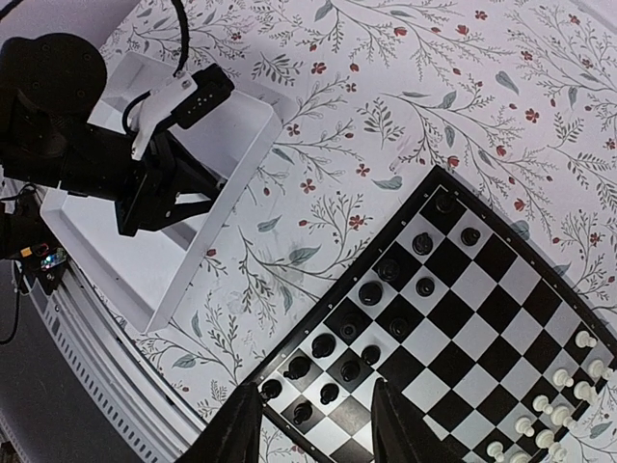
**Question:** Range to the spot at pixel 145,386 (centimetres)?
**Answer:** ~33 cm

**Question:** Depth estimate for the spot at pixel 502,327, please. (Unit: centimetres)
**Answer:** ~24 cm

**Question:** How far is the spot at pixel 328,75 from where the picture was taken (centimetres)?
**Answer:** ~33 cm

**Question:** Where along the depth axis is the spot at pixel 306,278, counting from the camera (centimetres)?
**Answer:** ~30 cm

